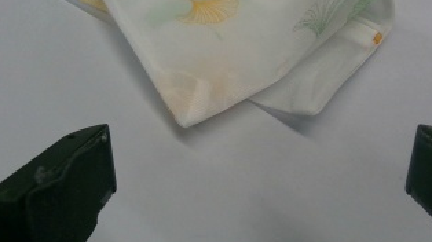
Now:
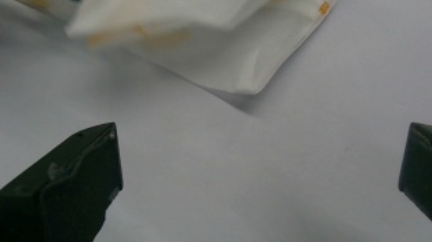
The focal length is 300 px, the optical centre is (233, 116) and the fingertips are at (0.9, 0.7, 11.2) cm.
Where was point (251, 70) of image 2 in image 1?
[310, 93]
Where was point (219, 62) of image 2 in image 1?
[277, 82]
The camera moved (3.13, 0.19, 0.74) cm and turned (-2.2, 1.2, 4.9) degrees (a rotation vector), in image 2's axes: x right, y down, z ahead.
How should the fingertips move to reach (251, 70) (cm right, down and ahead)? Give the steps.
In image 1: (310, 93)
Lens distortion: small
Corrected for the turn = (310, 93) rotated by (2.2, -1.2, -4.9) degrees = (301, 75)
Disparity in x = 301 - 251 = 50 px
Pixels from centre = 301 - 233 = 68 px
Depth = (focal length * move right - pixels from centre * move ahead) / disparity = (300 * 3.13 - 68 * 0.74) / 50 = (939 - 50.32) / 50 = 888.68 / 50 = 17.8 cm
Right of the camera = (x - centre x) * depth / focal length = (251 - 233) * 17.8 / 300 = 1.1 cm
Down from the camera = (y - centre y) * depth / focal length = (70 - 116) * 17.8 / 300 = -2.7 cm
From the fingertips = (right, down, depth) - fingertips = (1.1, -2.7, 17.8) - (0.9, 0.7, 11.2) = (0.2, -3.4, 6.6) cm
If I closed now, would that point be between the fingertips? no
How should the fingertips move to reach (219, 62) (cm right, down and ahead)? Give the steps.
In image 1: (277, 82)
Lens distortion: small
Corrected for the turn = (277, 82) rotated by (2.2, -1.2, -4.9) degrees = (267, 67)
Disparity in x = 267 - 219 = 48 px
Pixels from centre = 267 - 233 = 34 px
Depth = (focal length * move right - pixels from centre * move ahead) / disparity = (300 * 3.13 - 34 * 0.74) / 48 = (939 - 25.16) / 48 = 913.84 / 48 = 19.0 cm
Right of the camera = (x - centre x) * depth / focal length = (219 - 233) * 19.0 / 300 = -0.9 cm
Down from the camera = (y - centre y) * depth / focal length = (62 - 116) * 19.0 / 300 = -3.4 cm
From the fingertips = (right, down, depth) - fingertips = (-0.9, -3.4, 19.0) - (0.9, 0.7, 11.2) = (-1.8, -4.1, 7.8) cm
If I closed now, would that point be between the fingertips? no
